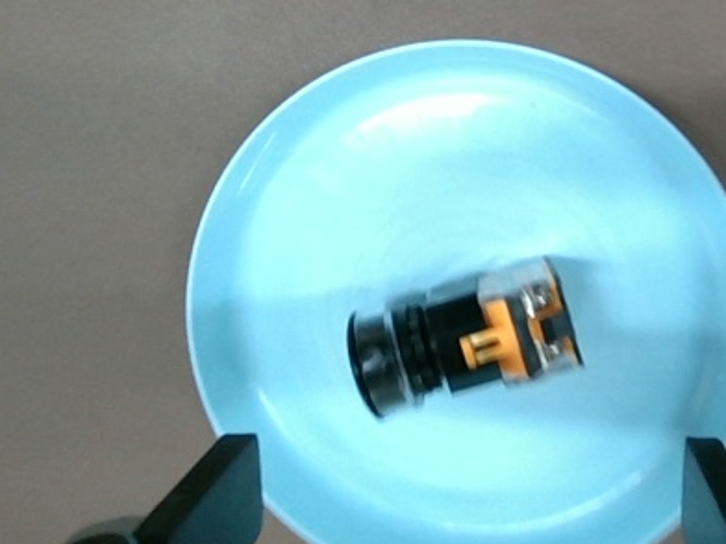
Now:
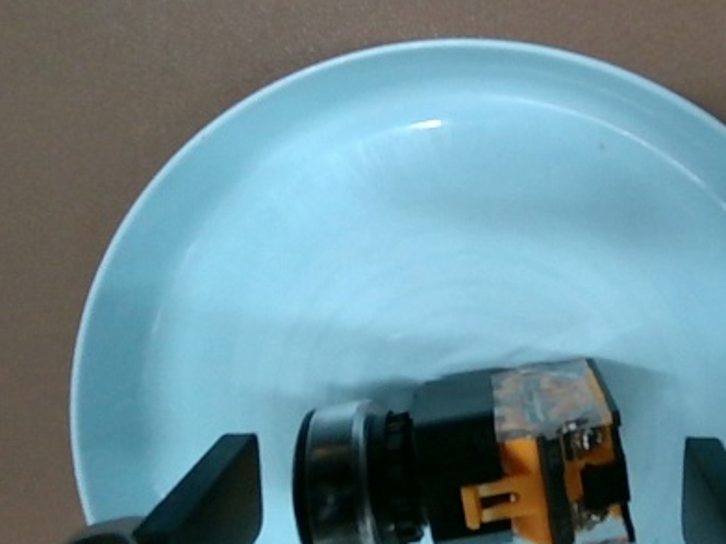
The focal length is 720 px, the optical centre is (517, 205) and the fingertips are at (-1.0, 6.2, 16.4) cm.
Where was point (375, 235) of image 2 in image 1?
[383, 190]
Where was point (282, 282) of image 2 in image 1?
[323, 230]
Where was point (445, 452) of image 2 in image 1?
[446, 320]
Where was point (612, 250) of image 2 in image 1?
[552, 178]
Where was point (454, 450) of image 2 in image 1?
[452, 318]
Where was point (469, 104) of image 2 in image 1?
[437, 88]
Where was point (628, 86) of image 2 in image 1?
[543, 60]
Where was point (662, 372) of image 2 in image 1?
[598, 261]
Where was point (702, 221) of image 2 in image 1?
[613, 149]
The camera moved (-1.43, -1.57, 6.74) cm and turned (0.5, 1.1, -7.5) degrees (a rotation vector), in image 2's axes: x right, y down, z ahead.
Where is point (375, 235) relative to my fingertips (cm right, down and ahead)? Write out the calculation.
In image 1: (383, 190)
Lens distortion: small
Without the rotation = (383, 190) rotated by (-0.5, -1.1, 7.5) degrees = (371, 178)
Shift in y = 178 - 235 = -57 px
Pixels from centre = 178 - 205 = -27 px
Depth = (focal length * move down - pixels from centre * move ahead) / shift = (720 * (-1.57) - (-27) * 6.74) / (-57) = (-1130.4 - (-181.98)) / (-57) = -948.42 / (-57) = 16.6 cm
Right of the camera = (x - centre x) * depth / focal length = (375 - 517) * 16.6 / 720 = -3.3 cm
Down from the camera = (y - centre y) * depth / focal length = (235 - 205) * 16.6 / 720 = 0.7 cm
Offset = (right, down, depth) - fingertips = (-3.3, 0.7, 16.6) - (-1.0, 6.2, 16.4) = (-2.3, -5.5, 0.2) cm
Between the fingers? no
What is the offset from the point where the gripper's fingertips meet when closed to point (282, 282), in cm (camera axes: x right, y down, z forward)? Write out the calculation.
In image 1: (323, 230)
Lens distortion: small
Without the rotation = (323, 230) rotated by (-0.5, -1.1, 7.5) degrees = (306, 210)
Shift in y = 210 - 282 = -72 px
Pixels from centre = 210 - 205 = 5 px
Depth = (focal length * move down - pixels from centre * move ahead) / shift = (720 * (-1.57) - 5 * 6.74) / (-72) = (-1130.4 - 33.7) / (-72) = -1164.1 / (-72) = 16.2 cm
Right of the camera = (x - centre x) * depth / focal length = (282 - 517) * 16.2 / 720 = -5.3 cm
Down from the camera = (y - centre y) * depth / focal length = (282 - 205) * 16.2 / 720 = 1.7 cm
Offset = (right, down, depth) - fingertips = (-5.3, 1.7, 16.2) - (-1.0, 6.2, 16.4) = (-4.3, -4.5, -0.2) cm
Between the fingers? no
